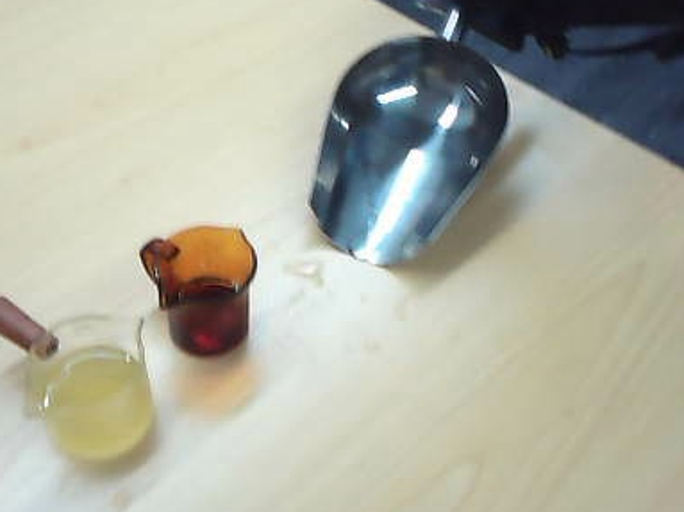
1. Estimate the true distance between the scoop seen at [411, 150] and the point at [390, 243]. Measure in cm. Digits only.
6.7
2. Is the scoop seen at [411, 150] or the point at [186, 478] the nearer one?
point at [186, 478]
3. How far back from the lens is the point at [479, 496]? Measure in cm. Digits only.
44.2
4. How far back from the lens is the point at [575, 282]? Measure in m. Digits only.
0.549
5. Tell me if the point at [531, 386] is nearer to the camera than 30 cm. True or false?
False.
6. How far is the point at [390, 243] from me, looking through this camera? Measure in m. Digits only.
0.542
